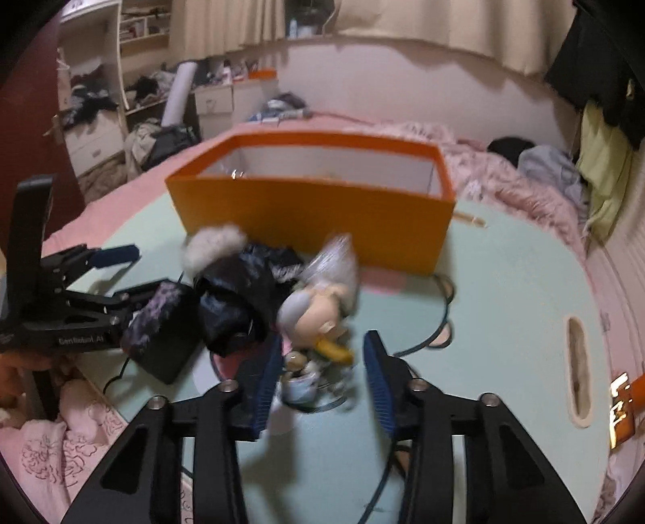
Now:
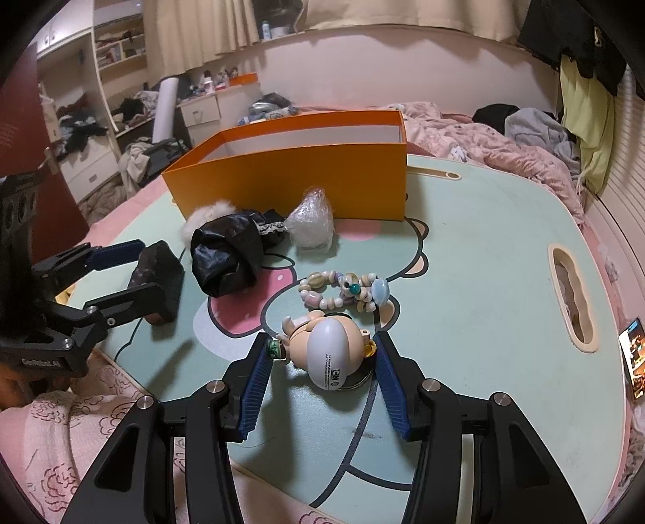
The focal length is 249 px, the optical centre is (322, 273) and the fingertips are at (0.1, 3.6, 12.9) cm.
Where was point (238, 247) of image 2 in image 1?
[252, 301]
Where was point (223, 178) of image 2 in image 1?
[233, 197]
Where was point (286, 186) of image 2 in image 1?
[307, 221]
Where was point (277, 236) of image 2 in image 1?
[295, 283]
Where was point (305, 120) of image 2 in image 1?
[328, 137]
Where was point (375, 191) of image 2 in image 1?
[408, 245]
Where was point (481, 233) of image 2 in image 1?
[505, 299]
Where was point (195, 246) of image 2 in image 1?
[201, 294]
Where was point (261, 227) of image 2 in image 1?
[277, 273]
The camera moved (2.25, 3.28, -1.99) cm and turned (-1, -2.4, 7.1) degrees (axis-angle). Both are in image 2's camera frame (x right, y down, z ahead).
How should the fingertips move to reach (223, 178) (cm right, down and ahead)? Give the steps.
Same point in image 1: (233, 197)
Lens distortion: too large to triangulate
Depth: about 19.7 cm
Right of the camera: about -8.8 cm
Down from the camera: about -8.5 cm
Offset = (right, down, depth) - fingertips = (-8.8, -8.5, 19.7) - (0.1, 3.6, 12.9) = (-8.9, -12.1, 6.8) cm
Would closing now pinch that exact spot? no
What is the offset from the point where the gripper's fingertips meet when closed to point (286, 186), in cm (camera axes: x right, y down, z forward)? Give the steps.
Same point in image 1: (307, 221)
Lens distortion: too large to triangulate
Depth: about 19.1 cm
Right of the camera: about -3.0 cm
Down from the camera: about -7.0 cm
Offset = (right, down, depth) - fingertips = (-3.0, -7.0, 19.1) - (0.1, 3.6, 12.9) = (-3.1, -10.6, 6.2) cm
Would closing now pinch that exact spot? no
